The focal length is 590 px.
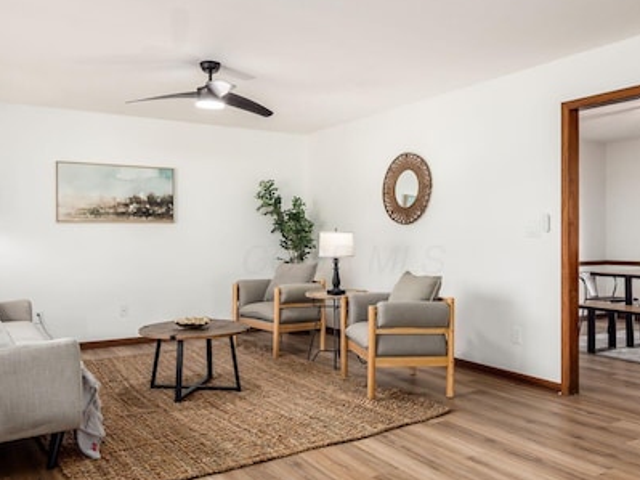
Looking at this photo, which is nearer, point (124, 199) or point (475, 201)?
point (475, 201)

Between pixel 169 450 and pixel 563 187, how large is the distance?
3.19 m

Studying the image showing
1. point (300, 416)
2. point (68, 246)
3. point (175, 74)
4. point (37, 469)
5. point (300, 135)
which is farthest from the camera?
point (300, 135)

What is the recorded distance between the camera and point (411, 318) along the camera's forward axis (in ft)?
13.7

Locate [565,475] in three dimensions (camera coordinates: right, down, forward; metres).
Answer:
(1.18, 1.13, 2.78)

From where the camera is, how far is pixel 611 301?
6.70 meters

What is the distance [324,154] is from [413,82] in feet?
7.59

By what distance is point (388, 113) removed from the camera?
6.15 meters

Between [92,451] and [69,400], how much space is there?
0.37 m

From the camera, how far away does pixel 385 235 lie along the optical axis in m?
6.24

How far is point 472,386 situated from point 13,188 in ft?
15.2

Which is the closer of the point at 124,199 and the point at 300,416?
the point at 300,416

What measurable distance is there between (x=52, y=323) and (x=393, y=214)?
361 centimetres

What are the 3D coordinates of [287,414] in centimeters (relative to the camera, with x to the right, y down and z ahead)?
(-20, 112, 377)

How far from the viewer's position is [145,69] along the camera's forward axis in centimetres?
469

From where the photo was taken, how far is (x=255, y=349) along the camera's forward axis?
6.01m

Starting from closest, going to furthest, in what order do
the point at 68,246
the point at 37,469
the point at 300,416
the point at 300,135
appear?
1. the point at 37,469
2. the point at 300,416
3. the point at 68,246
4. the point at 300,135

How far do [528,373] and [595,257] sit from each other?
4578 mm

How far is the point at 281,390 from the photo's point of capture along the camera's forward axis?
14.3ft

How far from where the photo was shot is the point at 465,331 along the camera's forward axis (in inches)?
206

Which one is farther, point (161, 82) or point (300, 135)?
point (300, 135)

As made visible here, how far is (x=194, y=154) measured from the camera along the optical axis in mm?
6845

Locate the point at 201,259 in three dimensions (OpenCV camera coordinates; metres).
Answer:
(-1.35, 0.22, 6.86)
